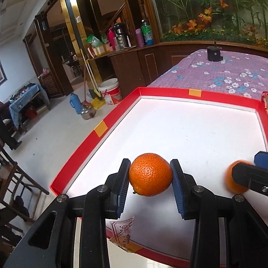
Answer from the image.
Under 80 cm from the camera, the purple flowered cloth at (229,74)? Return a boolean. True
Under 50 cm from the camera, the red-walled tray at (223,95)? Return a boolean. True
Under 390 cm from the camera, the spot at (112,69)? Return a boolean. True
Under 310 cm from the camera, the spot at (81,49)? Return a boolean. True
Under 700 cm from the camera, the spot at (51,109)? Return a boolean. True
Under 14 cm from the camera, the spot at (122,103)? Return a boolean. False
